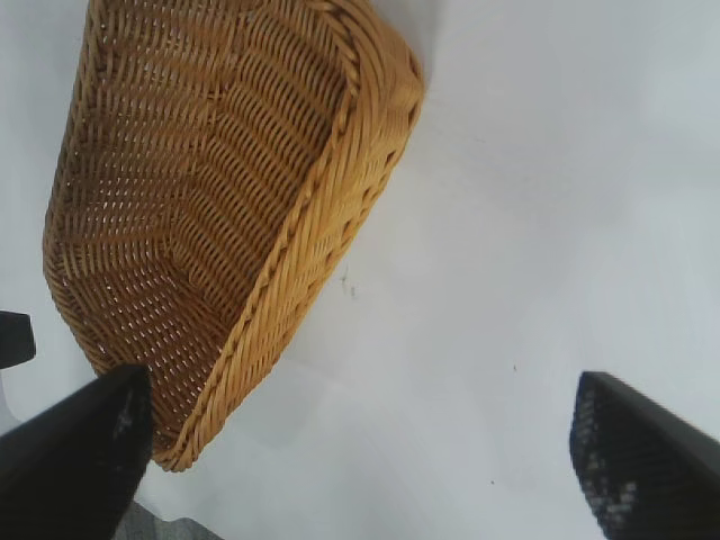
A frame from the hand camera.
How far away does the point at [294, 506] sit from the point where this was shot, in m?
roughly 0.395m

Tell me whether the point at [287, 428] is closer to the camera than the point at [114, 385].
no

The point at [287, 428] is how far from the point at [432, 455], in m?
roughly 0.112m

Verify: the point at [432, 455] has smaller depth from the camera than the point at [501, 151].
no

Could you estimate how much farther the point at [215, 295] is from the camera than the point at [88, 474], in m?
roughly 0.302m

